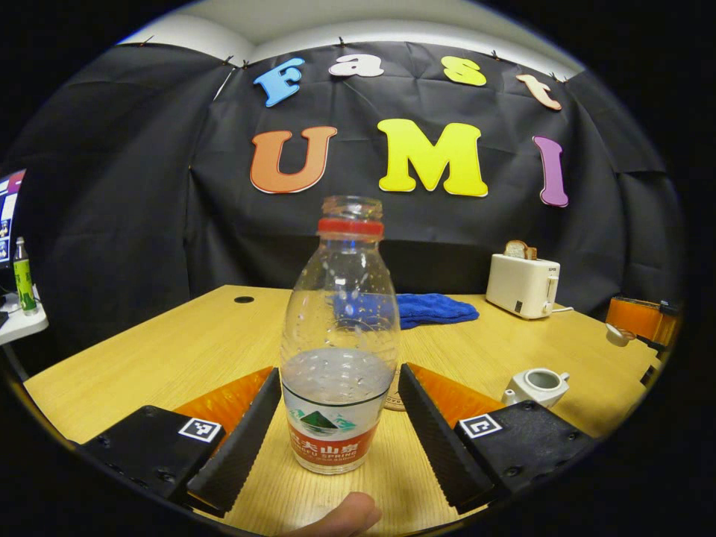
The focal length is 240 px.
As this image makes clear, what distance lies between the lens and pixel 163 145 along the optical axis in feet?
1.617

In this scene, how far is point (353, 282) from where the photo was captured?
0.328 ft

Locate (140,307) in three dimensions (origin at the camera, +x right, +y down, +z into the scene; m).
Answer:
(-0.666, 0.134, 0.496)

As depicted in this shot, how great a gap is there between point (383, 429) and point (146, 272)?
2.526ft

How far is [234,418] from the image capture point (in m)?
0.076

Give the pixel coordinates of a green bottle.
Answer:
[24, 277]

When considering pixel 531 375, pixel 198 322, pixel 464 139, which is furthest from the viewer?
pixel 464 139

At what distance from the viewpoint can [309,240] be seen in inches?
25.97

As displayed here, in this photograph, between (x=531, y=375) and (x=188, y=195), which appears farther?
(x=188, y=195)

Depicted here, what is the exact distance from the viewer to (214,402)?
0.277 ft

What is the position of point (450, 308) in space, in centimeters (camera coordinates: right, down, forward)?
(19.5, 9.3, 46.6)

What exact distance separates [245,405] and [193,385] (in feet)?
0.594

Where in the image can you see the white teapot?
[536,385]

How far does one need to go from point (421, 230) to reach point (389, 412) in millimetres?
532

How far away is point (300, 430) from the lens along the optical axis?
0.342 ft

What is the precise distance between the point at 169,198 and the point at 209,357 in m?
0.654

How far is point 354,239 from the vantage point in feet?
0.334

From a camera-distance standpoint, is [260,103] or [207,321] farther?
[260,103]

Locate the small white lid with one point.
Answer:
[617,336]

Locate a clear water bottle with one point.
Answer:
(340, 350)

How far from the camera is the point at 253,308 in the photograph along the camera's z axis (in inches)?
19.17
